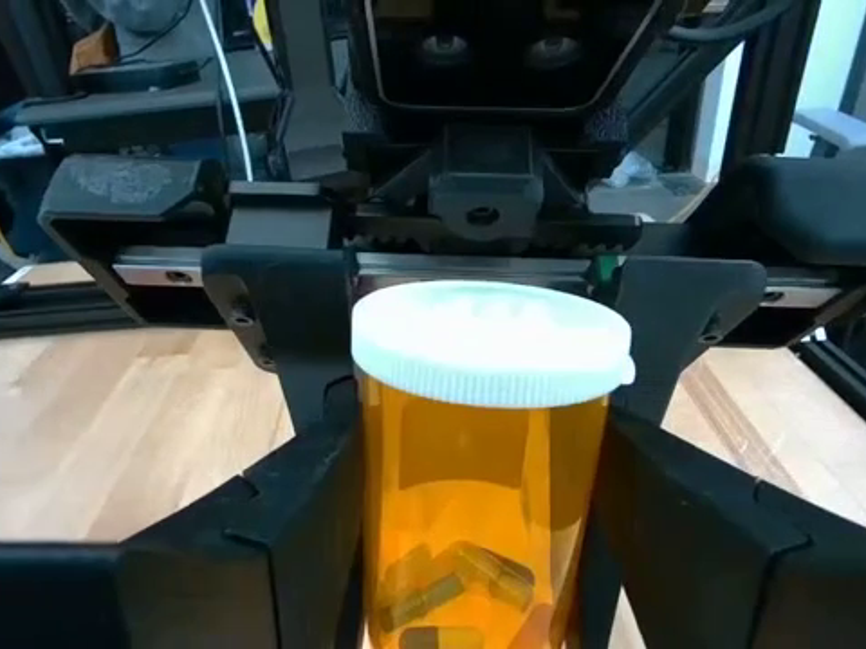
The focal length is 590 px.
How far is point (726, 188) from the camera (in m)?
0.13
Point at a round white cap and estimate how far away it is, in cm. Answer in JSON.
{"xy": [471, 343], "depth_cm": 8.4}
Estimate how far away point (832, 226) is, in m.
0.12
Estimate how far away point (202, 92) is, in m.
0.79
